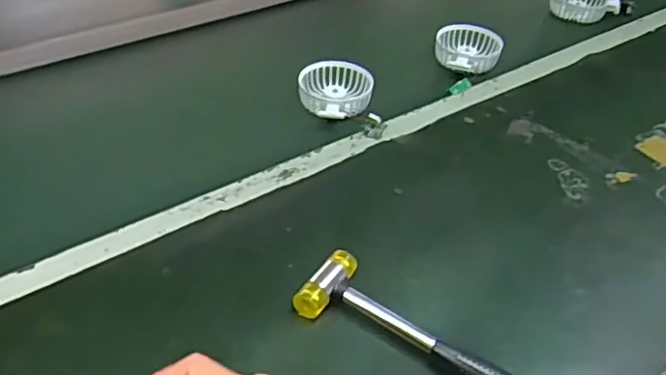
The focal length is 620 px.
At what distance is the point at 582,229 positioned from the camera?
1.918ft

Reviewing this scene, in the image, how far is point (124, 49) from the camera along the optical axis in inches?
31.90

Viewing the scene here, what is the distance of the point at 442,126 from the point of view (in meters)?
0.70

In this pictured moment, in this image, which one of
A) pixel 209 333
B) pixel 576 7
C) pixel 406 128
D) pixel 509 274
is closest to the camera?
pixel 209 333

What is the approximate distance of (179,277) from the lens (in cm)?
50.8

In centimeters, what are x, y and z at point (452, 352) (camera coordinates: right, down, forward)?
(9.0, 12.5, 47.0)

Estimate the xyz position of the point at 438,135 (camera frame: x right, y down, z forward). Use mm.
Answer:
(115, -57, 682)

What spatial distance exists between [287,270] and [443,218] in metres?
0.16

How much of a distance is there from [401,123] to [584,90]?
0.25m

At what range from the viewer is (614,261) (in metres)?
0.56

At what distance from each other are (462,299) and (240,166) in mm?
268

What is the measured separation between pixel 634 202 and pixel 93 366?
525 millimetres

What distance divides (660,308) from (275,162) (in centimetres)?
38.6

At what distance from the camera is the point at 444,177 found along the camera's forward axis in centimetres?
62.7

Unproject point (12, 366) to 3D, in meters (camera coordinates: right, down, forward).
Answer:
(-0.227, 0.127, 0.440)

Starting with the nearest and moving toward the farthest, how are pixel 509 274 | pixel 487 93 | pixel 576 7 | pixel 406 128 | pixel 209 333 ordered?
pixel 209 333 < pixel 509 274 < pixel 406 128 < pixel 487 93 < pixel 576 7

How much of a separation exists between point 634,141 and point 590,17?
0.31m

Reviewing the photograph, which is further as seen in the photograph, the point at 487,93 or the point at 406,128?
the point at 487,93

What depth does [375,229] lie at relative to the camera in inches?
22.49

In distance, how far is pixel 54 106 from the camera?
2.335 ft

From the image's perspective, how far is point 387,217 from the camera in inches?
22.94

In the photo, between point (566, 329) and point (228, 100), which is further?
point (228, 100)

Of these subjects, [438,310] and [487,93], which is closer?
[438,310]
